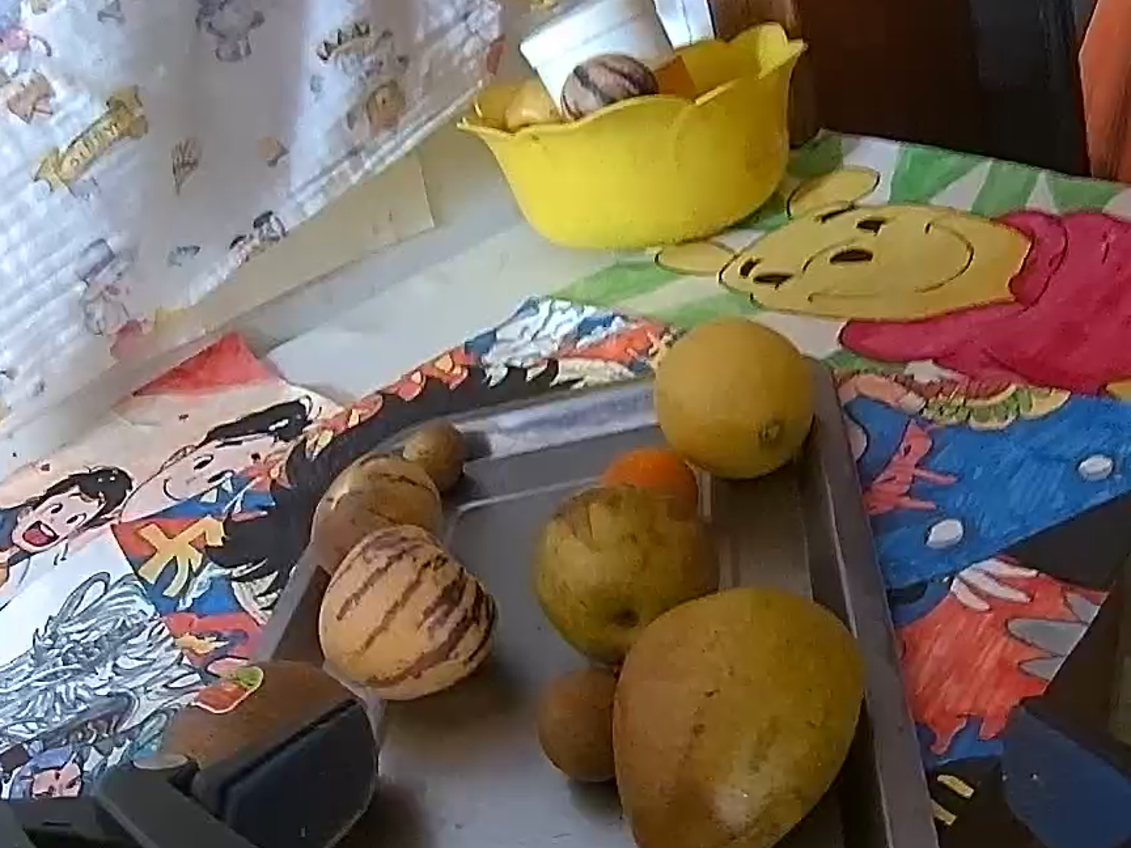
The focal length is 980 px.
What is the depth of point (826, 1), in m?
0.628
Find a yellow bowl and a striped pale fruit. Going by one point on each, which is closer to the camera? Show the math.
Yellow bowl: pixel (649, 172), depth ~ 50.9 cm
Striped pale fruit: pixel (402, 615), depth ~ 26.3 cm
Comparison: 26.3 < 50.9
Closer to the camera: striped pale fruit
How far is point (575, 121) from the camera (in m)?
0.478
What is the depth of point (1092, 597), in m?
0.245
